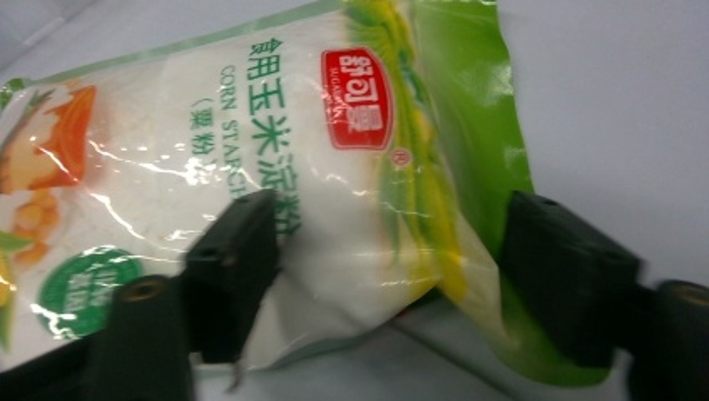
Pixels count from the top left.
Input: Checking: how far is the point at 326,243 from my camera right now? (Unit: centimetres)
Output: 8.5
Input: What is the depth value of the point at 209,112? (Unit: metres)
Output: 0.111
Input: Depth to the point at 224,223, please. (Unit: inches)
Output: 2.9
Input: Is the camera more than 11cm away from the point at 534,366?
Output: no
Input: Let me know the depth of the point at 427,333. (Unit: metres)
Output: 0.105
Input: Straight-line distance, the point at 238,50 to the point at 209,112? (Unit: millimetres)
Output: 29
